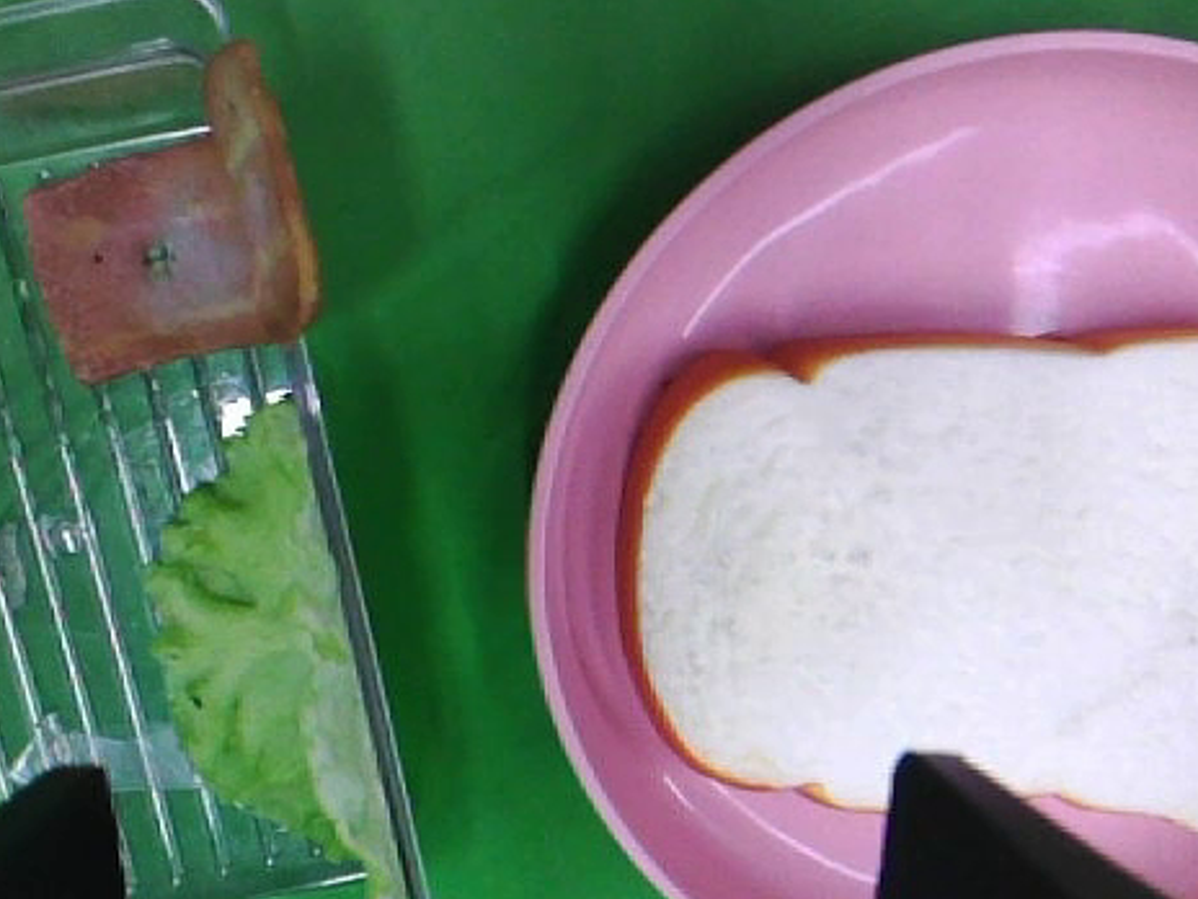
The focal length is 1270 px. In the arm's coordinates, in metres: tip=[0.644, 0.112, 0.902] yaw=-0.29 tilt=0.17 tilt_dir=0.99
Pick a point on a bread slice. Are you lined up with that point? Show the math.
Bread slice: at (972, 546)
Going straight down, the gripper lands at: (447, 505)
Error right in the image ≈ 0.107 m
Error up in the image ≈ -0.001 m
Image right, in the arm's axes = (cos(yaw), sin(yaw)) = (cos(-0.29), sin(-0.29)) = (0.958, -0.286)
Image up, in the arm's axes = (-sin(yaw), cos(yaw)) = (0.286, 0.958)
Move = error right × image right + error up × image up = 0.107 × (0.958, -0.286) + (-0.001) × (0.286, 0.958) = (0.102, -0.032) m
New position = tip + move = (0.644, 0.112) + (0.102, -0.032) = (0.746, 0.080) m
Length of the move = √(0.102² + (-0.032)²) = 0.107 m
Lined up (within 0.02 m)? 0.107 ≥ 0.02, so no
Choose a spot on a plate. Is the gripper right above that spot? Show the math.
Plate: at (1046, 182)
Going straight down, the gripper lands at: (447, 505)
Error right in the image ≈ 0.123 m
Error up in the image ≈ 0.072 m
Image right, in the arm's axes = (cos(yaw), sin(yaw)) = (cos(-0.29), sin(-0.29)) = (0.958, -0.286)
Image up, in the arm's axes = (-sin(yaw), cos(yaw)) = (0.286, 0.958)
Move = error right × image right + error up × image up = 0.123 × (0.958, -0.286) + 0.072 × (0.286, 0.958) = (0.138, 0.034) m
New position = tip + move = (0.644, 0.112) + (0.138, 0.034) = (0.782, 0.146) m
Length of the move = √(0.138² + 0.034²) = 0.142 m
Lined up (within 0.02 m)? 0.142 ≥ 0.02, so no
